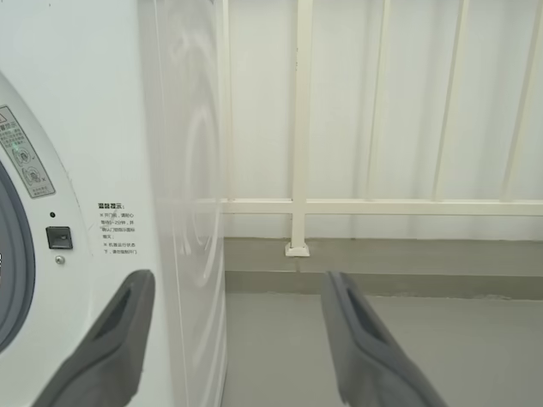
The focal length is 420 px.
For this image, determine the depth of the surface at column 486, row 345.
Approximately 105.1cm.
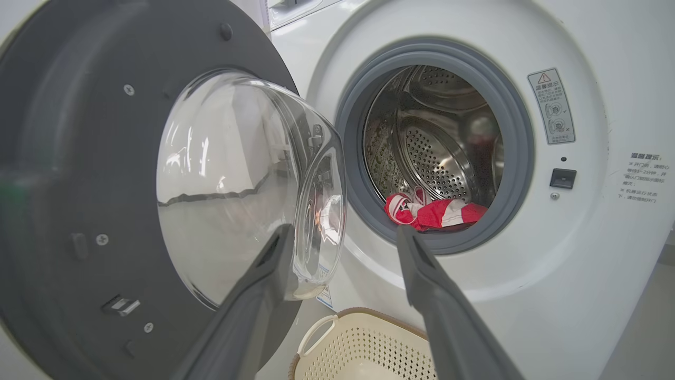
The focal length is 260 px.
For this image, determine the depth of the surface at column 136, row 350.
Approximately 18.6cm.
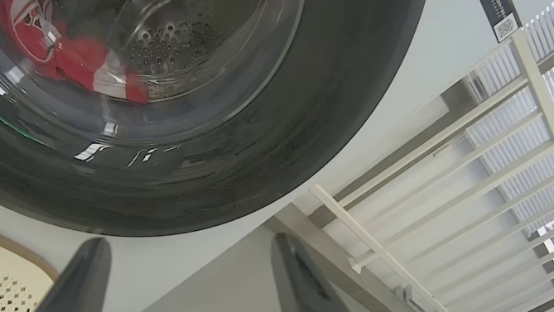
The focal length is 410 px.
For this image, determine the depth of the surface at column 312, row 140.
Approximately 42.2cm.
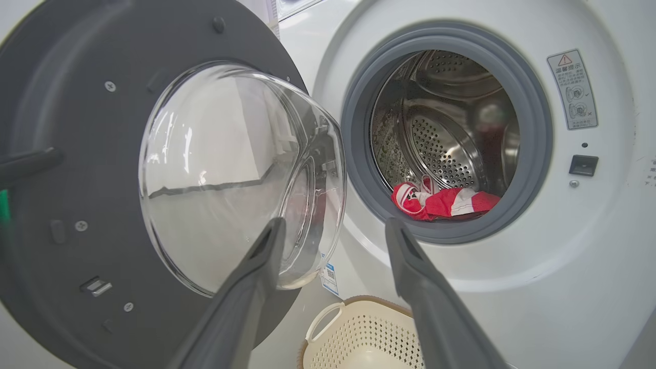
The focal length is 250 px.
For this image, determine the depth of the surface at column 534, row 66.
Approximately 27.2cm.
